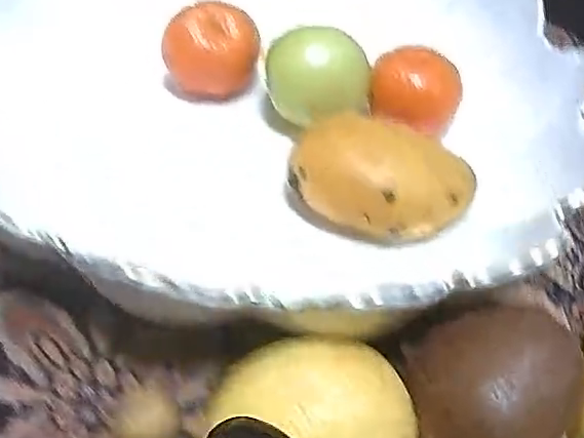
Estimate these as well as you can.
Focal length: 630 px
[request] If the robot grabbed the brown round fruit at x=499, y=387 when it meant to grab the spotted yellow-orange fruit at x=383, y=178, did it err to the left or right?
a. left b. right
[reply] b
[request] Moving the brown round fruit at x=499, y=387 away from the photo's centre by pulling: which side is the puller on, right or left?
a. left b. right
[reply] b
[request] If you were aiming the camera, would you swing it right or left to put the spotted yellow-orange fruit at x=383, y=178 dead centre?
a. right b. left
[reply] a
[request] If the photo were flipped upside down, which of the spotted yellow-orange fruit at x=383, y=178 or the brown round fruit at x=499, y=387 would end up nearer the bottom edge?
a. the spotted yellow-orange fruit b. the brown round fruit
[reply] a
